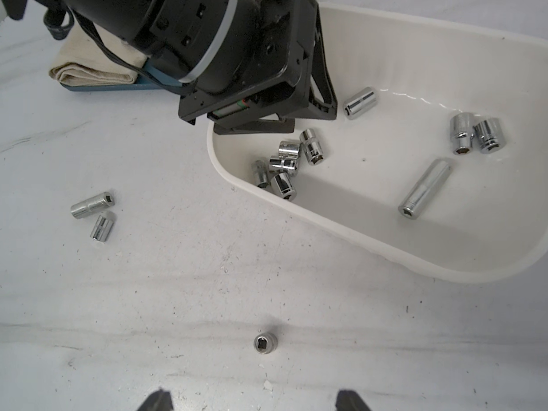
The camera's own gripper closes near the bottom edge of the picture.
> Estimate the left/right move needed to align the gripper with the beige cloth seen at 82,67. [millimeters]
left: 224 mm
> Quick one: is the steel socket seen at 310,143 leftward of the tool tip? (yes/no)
no
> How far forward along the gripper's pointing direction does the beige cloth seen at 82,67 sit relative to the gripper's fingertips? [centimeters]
37 cm
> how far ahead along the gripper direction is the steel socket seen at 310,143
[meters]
0.23 m
